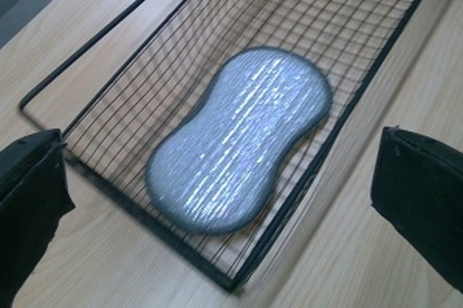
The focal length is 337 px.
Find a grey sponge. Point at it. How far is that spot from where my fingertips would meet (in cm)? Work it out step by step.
Where the fingertips would meet: pixel (211, 144), depth ~ 11.4 cm
Grey sponge: pixel (242, 136), depth ~ 25.9 cm
Forward = object depth - fingertip depth = 25.9 - 11.4 = 14.5 cm
Right of the fingertips ~ 3.6 cm
Down from the fingertips ~ 0.4 cm
Straight-line distance = sqrt(forward**2 + right**2 + down**2) = sqrt(14.5**2 + 3.6**2 + 0.4**2) = 14.9 cm
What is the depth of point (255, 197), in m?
0.24
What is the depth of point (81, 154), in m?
0.31
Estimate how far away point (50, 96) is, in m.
0.35
